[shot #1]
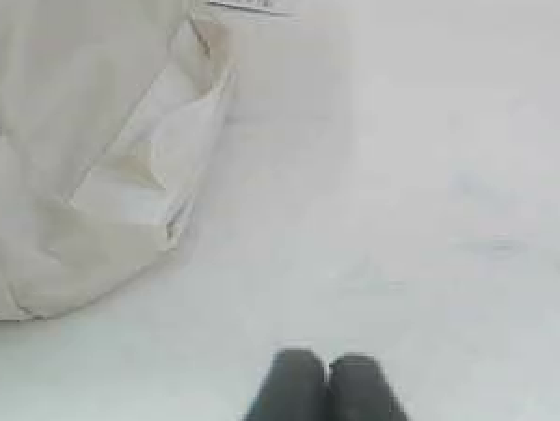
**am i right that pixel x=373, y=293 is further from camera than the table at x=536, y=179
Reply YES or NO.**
NO

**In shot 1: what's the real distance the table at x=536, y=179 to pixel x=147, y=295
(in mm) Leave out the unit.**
207

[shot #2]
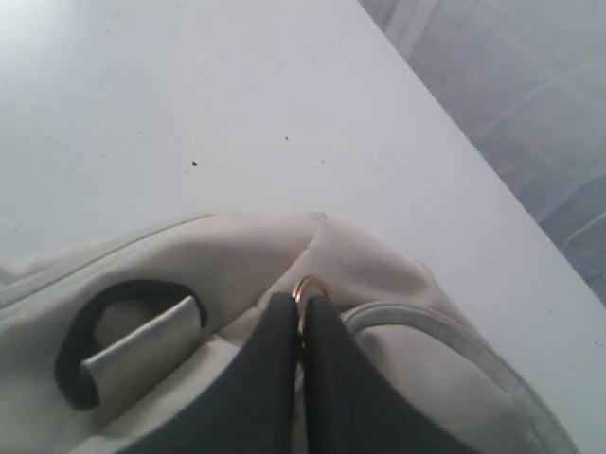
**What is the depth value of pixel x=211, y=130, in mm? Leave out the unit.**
411

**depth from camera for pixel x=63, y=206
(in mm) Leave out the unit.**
339

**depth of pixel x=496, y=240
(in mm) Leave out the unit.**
418

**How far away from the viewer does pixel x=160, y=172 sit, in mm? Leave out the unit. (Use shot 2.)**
375

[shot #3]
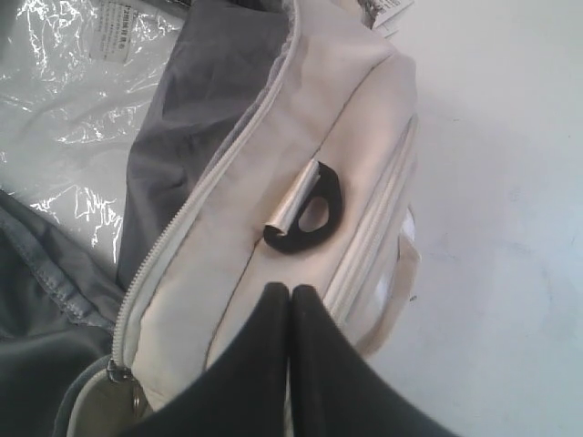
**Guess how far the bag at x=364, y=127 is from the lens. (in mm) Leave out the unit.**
232

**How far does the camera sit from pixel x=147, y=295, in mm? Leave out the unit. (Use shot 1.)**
386

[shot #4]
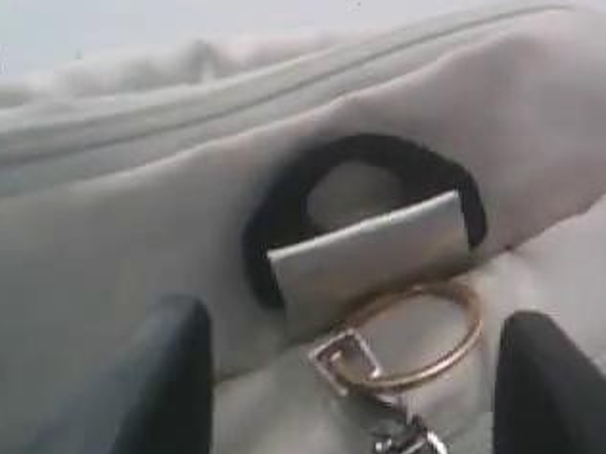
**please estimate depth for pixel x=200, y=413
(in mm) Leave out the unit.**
114

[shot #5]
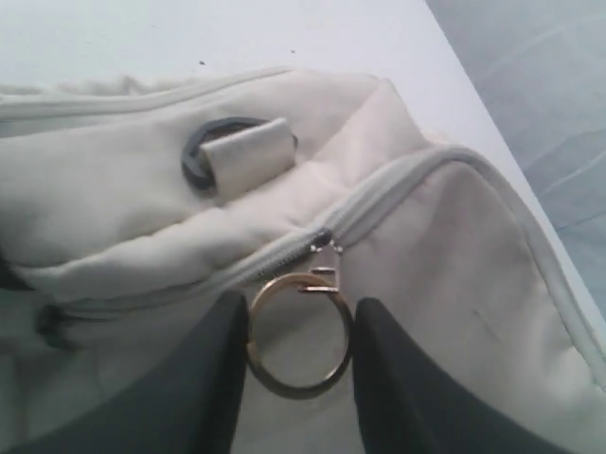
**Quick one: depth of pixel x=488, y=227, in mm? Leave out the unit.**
229

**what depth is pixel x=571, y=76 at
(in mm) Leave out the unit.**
486

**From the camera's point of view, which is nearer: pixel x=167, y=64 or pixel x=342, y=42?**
pixel x=167, y=64

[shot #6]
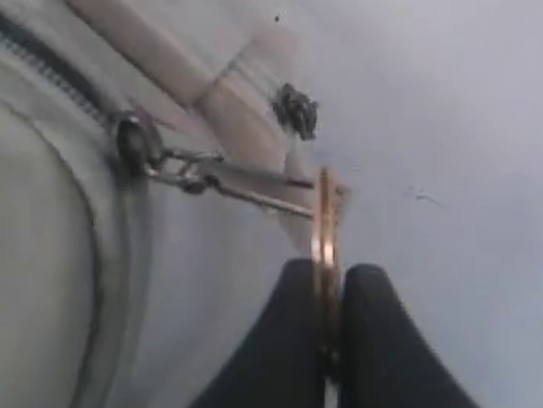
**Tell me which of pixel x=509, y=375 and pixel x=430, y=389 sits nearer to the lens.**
pixel x=430, y=389

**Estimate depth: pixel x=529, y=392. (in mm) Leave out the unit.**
379

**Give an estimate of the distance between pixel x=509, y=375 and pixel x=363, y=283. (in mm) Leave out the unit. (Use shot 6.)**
293

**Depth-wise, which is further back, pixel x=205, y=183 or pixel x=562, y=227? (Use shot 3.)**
pixel x=562, y=227

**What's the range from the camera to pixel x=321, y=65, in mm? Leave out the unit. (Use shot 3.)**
232

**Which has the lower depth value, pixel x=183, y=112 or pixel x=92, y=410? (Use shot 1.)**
pixel x=92, y=410

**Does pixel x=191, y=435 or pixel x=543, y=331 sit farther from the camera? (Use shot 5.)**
pixel x=543, y=331

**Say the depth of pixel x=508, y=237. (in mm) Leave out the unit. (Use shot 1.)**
422

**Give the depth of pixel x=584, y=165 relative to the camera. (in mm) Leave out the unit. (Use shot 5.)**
497

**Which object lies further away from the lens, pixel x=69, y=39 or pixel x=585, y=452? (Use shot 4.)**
pixel x=69, y=39

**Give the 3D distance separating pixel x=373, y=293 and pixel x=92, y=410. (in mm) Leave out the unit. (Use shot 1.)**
125

